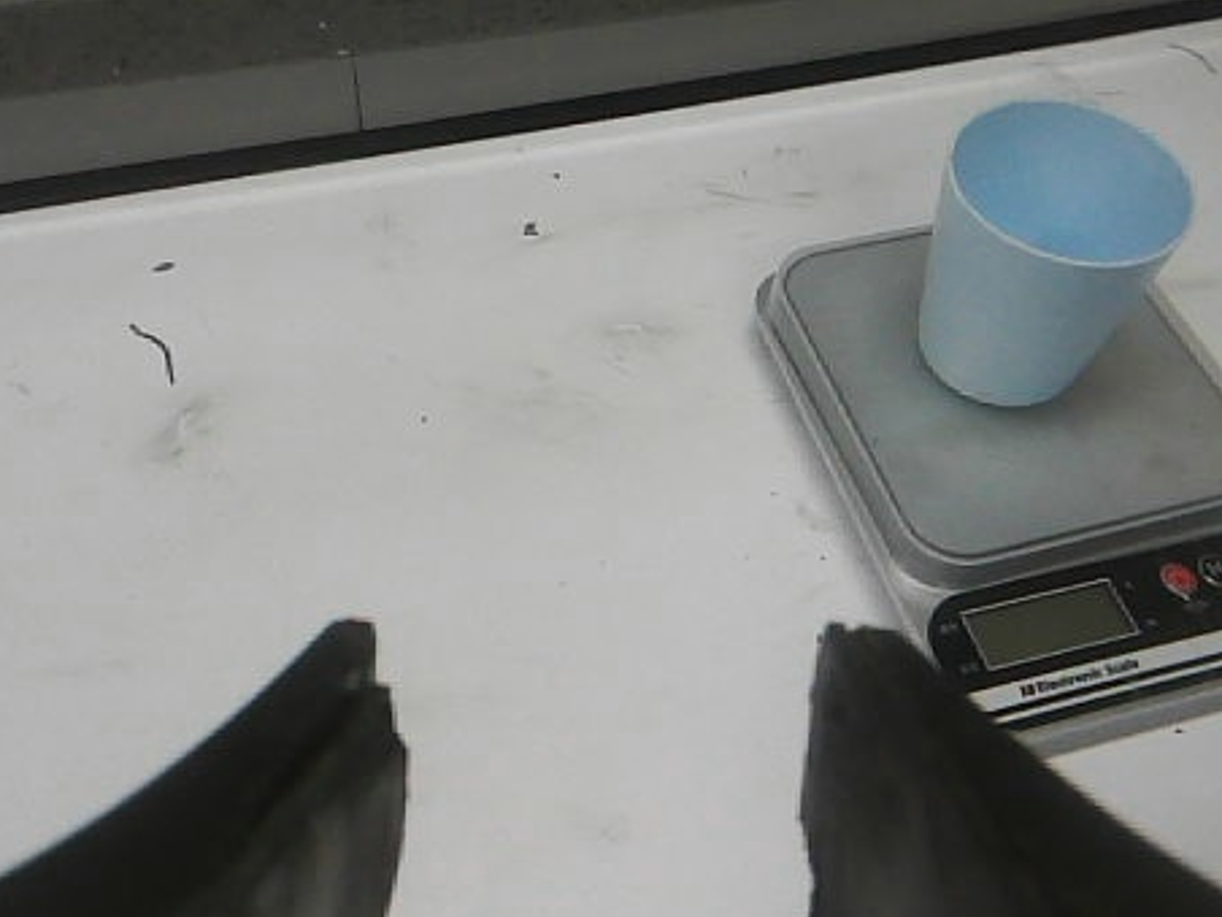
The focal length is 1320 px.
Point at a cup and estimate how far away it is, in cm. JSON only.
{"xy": [1066, 204], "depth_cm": 44.5}
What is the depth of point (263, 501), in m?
0.46
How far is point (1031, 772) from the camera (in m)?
0.09
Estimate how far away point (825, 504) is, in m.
0.47
